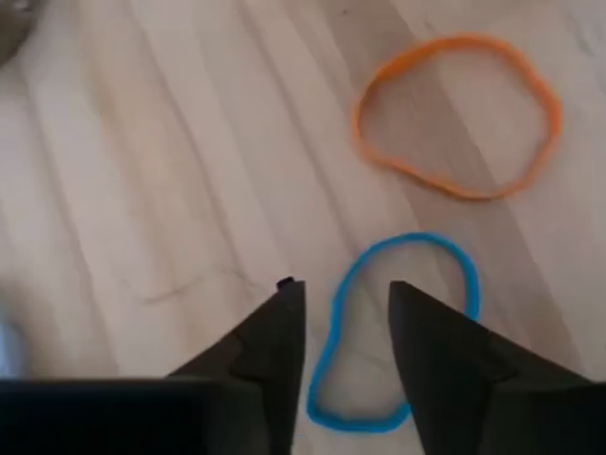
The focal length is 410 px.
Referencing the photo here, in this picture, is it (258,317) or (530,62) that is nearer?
(258,317)

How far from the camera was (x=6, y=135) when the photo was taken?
0.17 metres

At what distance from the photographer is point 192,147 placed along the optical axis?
150mm

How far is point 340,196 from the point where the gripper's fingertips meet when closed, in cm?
4.3

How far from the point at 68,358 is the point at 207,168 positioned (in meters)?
0.09

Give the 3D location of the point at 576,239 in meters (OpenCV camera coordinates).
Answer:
(0.085, 0.004, 0.124)

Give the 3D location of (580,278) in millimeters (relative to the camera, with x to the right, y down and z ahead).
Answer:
(85, 16, 123)

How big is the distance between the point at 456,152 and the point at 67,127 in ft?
0.48

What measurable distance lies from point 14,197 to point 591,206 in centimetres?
20.7

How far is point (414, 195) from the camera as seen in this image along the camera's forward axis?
134 millimetres

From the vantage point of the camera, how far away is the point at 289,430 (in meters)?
0.08

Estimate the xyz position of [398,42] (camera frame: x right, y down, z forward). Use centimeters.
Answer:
(3.3, -6.4, 14.0)

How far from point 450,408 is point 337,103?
0.343ft

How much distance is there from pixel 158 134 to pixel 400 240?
9.6cm

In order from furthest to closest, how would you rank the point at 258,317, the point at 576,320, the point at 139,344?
the point at 139,344, the point at 576,320, the point at 258,317

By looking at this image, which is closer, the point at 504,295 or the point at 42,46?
the point at 504,295

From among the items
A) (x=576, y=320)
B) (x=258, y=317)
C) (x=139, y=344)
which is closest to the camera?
(x=258, y=317)

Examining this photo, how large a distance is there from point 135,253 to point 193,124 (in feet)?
0.17

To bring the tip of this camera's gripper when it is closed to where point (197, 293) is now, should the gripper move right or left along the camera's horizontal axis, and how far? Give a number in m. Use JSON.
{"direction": "left", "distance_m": 0.050}

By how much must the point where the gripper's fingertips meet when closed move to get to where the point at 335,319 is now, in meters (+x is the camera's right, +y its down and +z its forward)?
(-0.002, 0.010, 0.024)

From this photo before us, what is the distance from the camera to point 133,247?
0.15 metres

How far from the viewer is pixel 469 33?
134 mm

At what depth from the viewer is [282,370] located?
7.2cm

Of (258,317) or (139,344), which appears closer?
(258,317)

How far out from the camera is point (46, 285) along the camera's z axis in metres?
0.16

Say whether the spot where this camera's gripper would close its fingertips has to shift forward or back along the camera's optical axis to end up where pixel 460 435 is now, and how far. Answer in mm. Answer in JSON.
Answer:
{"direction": "back", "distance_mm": 43}

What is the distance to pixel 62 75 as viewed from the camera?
164 mm
